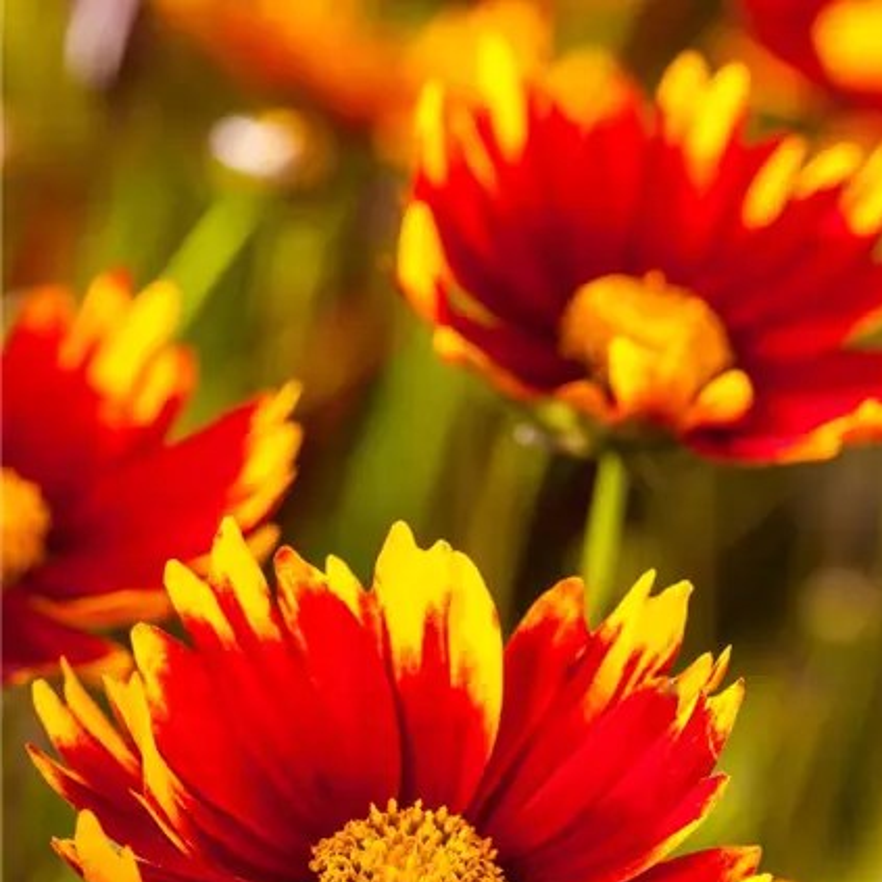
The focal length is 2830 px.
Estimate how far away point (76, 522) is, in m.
0.203
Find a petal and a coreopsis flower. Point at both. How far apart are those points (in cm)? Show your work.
Petal: at (441, 666), depth ≈ 16.9 cm
Coreopsis flower: at (405, 791), depth ≈ 17.5 cm
Offset across the image ≈ 0.8 cm
Depth offset = 17.5 − 16.9 = 0.6 cm
Straight-line distance = √(offset across the image² + depth offset²) = √(0.8² + 0.6²) = 1.0 cm
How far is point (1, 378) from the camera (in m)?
0.209
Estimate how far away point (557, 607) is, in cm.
16.6
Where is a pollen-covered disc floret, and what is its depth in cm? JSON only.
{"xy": [411, 880], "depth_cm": 16.5}
